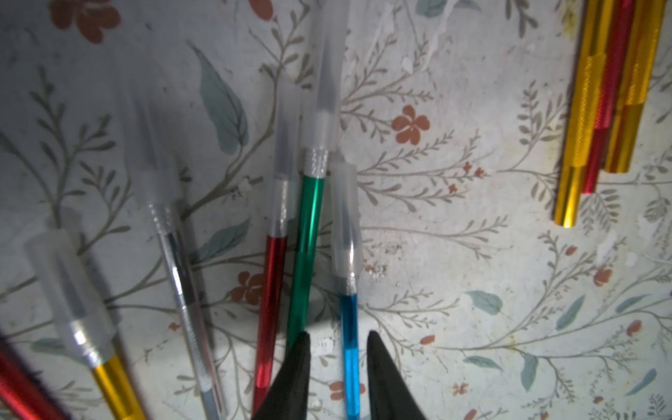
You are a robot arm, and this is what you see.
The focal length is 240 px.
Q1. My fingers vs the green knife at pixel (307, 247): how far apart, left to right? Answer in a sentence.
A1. The arm's lateral step to align the jaws with the green knife at pixel (307, 247) is 1.0 cm to the left.

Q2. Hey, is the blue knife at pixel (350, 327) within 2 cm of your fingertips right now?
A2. Yes.

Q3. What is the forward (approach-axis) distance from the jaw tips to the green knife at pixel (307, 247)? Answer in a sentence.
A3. To be level with the green knife at pixel (307, 247), the gripper must still advance 0.8 cm.

